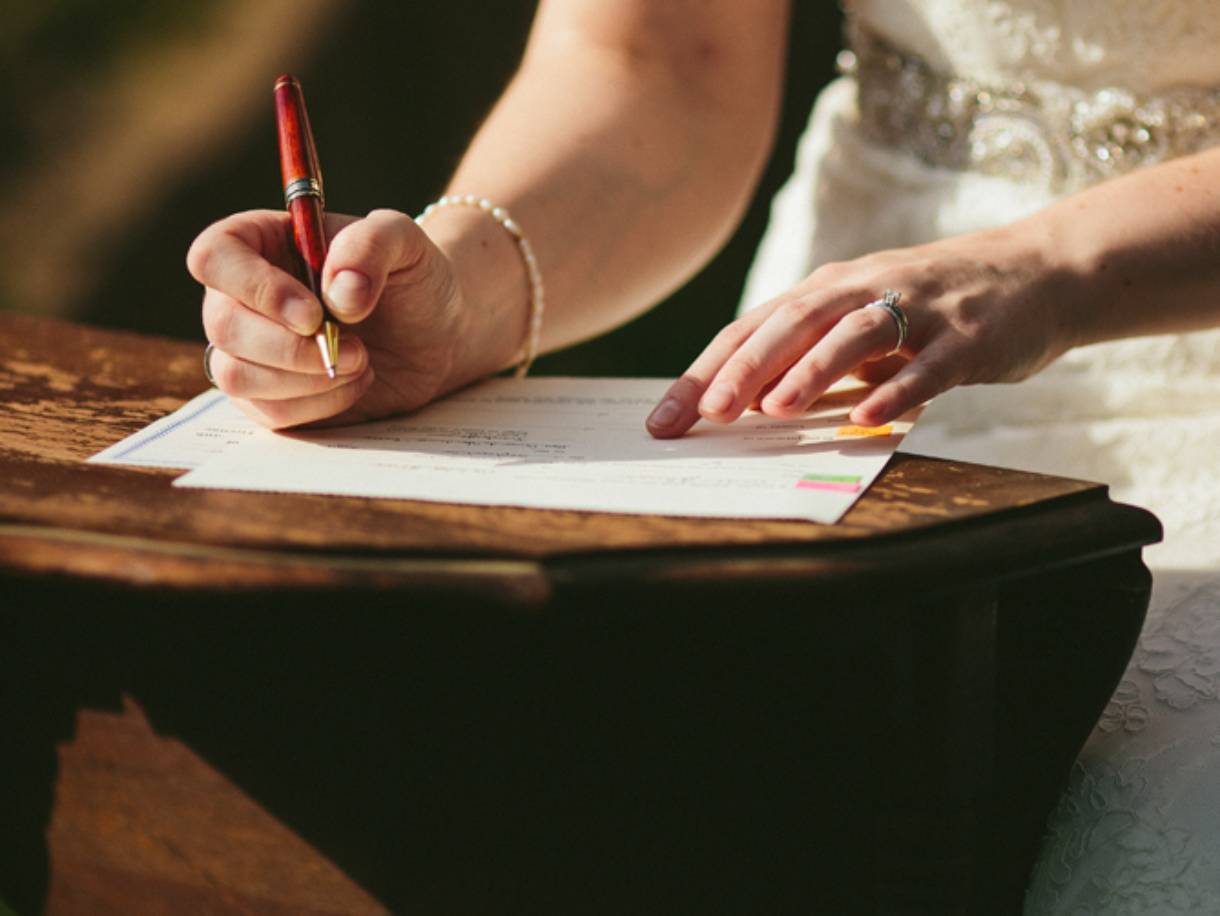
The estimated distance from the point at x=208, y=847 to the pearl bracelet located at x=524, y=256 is 0.286 m.
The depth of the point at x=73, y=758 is 0.948 m.
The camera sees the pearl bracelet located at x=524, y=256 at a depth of 1.016 m.
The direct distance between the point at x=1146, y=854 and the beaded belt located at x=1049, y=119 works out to 0.410 m.
